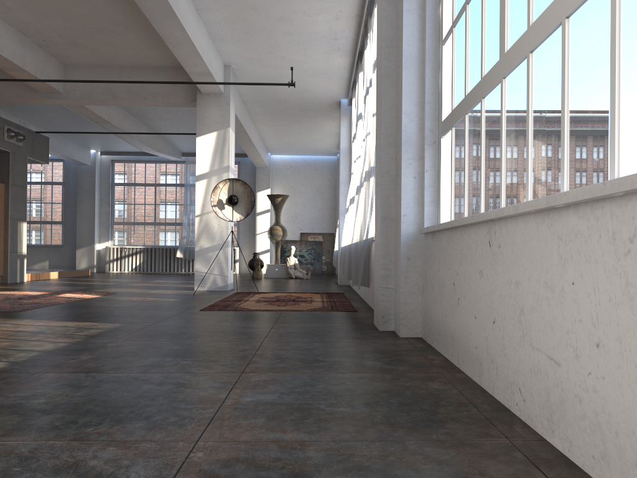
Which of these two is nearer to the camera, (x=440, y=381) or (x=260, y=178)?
(x=440, y=381)

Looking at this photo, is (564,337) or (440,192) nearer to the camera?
(564,337)

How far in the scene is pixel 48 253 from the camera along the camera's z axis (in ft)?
60.1

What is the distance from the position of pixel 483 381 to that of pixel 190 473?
159 centimetres

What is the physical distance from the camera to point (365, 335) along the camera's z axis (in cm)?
446

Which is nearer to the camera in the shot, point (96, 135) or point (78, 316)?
point (78, 316)

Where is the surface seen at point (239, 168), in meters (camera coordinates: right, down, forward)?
(-3.44, -2.78, 18.56)

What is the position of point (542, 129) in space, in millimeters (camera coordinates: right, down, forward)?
(845, -512, 2328)

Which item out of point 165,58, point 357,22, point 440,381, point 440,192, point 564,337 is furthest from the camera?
point 165,58

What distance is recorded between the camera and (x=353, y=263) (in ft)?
22.1

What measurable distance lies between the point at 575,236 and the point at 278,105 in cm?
1121

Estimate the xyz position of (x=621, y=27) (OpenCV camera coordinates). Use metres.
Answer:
(0.87, -0.70, 1.72)

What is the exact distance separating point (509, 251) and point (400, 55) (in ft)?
8.94

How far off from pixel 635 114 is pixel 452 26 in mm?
2564

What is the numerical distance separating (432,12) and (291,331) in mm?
2820

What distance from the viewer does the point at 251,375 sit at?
2.96 m

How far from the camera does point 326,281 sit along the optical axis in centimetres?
1360

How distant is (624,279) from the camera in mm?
1475

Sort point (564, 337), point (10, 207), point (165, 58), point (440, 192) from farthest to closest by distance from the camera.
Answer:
1. point (10, 207)
2. point (165, 58)
3. point (440, 192)
4. point (564, 337)

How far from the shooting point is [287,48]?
8.87 metres

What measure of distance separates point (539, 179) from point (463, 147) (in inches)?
52.0

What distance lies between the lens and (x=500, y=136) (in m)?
2.84

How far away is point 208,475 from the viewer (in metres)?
1.63
